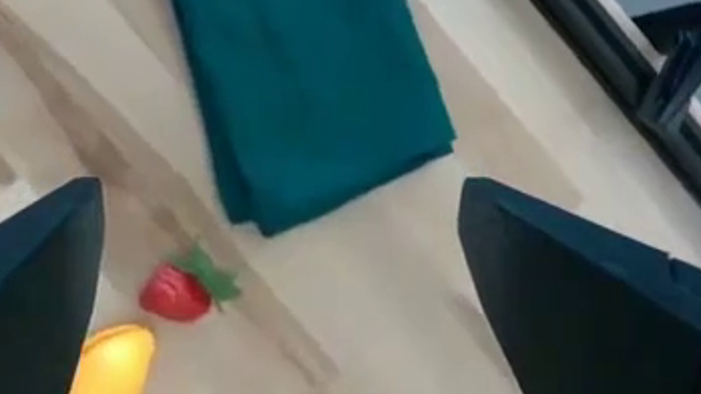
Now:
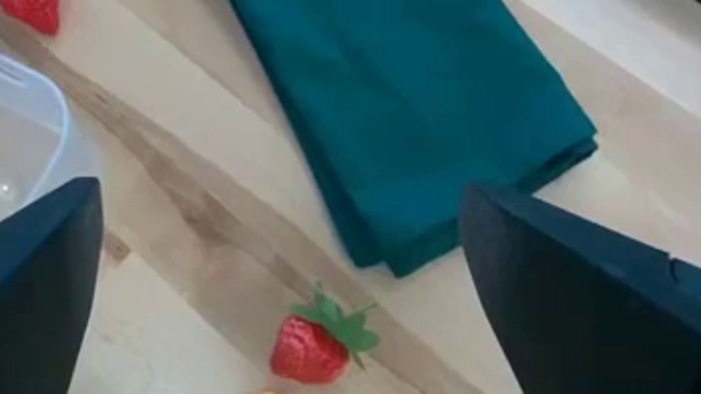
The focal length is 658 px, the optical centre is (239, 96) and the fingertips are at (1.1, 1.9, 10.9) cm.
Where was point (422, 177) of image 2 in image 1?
[305, 155]
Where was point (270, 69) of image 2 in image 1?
[185, 26]
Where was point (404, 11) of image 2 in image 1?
out of view
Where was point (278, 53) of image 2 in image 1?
[196, 13]
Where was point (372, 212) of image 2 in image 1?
[256, 178]
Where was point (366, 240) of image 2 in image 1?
[245, 202]
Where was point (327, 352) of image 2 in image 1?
[195, 299]
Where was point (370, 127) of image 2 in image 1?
[268, 100]
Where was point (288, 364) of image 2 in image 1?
[157, 304]
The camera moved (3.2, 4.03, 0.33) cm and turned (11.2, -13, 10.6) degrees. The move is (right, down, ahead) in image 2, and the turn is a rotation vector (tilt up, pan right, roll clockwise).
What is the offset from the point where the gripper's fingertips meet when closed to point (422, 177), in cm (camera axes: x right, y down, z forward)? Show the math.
Match in image 1: (305, 155)
Lens distortion: small
Without the rotation = (305, 155) rotated by (-11.2, 13, -10.6) degrees = (491, 266)
Parallax in y = 266 − 177 = 89 px
Pixels from centre = 266 − 96 = 170 px
Depth = (focal length × move down − pixels from centre × move ahead) / parallax = (658 × 4.03 − 170 × 0.33) / 89 = (2651.74 − 56.1) / 89 = 2595.64 / 89 = 29.2 cm
Right of the camera = (x − centre x) × depth / focal length = (422 − 239) × 29.2 / 658 = 8.1 cm
Down from the camera = (y − centre y) × depth / focal length = (177 − 96) × 29.2 / 658 = 3.6 cm
From the fingertips = (right, down, depth) − fingertips = (8.1, 3.6, 29.2) − (1.1, 1.9, 10.9) = (7.0, 1.7, 18.3) cm
Between the fingers? no
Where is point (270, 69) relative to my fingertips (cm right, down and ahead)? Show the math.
Match in image 1: (185, 26)
Lens distortion: small
Without the rotation = (185, 26) rotated by (-11.2, 13, -10.6) degrees = (335, 152)
Parallax in y = 152 − 69 = 83 px
Pixels from centre = 152 − 96 = 56 px
Depth = (focal length × move down − pixels from centre × move ahead) / parallax = (658 × 4.03 − 56 × 0.33) / 83 = (2651.74 − 18.48) / 83 = 2633.26 / 83 = 31.7 cm
Right of the camera = (x − centre x) × depth / focal length = (270 − 239) × 31.7 / 658 = 1.5 cm
Down from the camera = (y − centre y) × depth / focal length = (69 − 96) × 31.7 / 658 = -1.3 cm
From the fingertips = (right, down, depth) − fingertips = (1.5, -1.3, 31.7) − (1.1, 1.9, 10.9) = (0.4, -3.2, 20.8) cm
Between the fingers? no
